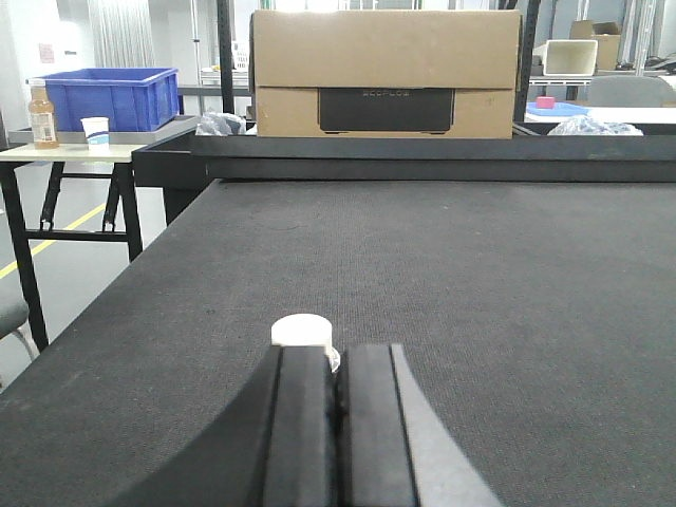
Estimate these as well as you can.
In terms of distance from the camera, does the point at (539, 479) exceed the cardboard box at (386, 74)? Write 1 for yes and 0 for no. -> 0
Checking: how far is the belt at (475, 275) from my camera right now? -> 55.6 centimeters
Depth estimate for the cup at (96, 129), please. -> 128.5 centimeters
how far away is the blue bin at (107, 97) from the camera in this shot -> 133.2 centimeters
